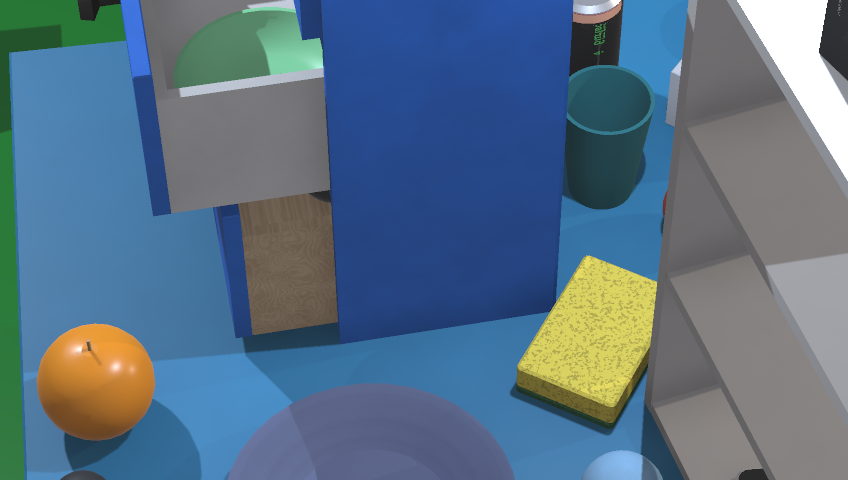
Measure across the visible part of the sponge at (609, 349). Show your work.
Actual size: about 7.7 cm
Endpoints: (549, 315), (645, 370)
Size in pixels = sqrt((645 - 549)^2 + (370 - 315)^2) = 111 px
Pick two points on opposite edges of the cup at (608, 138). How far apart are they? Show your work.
Actual size: about 10.9 cm
Endpoints: (604, 209), (613, 65)
Size in pixels = sqrt((613 - 604)^2 + (209 - 65)^2) = 144 px
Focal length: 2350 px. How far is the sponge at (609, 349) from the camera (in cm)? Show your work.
Depth = focal length * actual size / size in pixels = 2350 * 7.7 / 111 = 163.0 cm
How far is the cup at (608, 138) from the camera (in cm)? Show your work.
Depth = focal length * actual size / size in pixels = 2350 * 10.9 / 144 = 177.9 cm
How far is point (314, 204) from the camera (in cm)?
172.9
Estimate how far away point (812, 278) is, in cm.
131.8
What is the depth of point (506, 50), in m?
1.46
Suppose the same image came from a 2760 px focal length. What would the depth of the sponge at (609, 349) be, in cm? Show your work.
Depth = focal length * actual size / size in pixels = 2760 * 7.7 / 111 = 191.5 cm
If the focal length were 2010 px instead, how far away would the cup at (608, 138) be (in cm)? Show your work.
Depth = focal length * actual size / size in pixels = 2010 * 10.9 / 144 = 152.1 cm
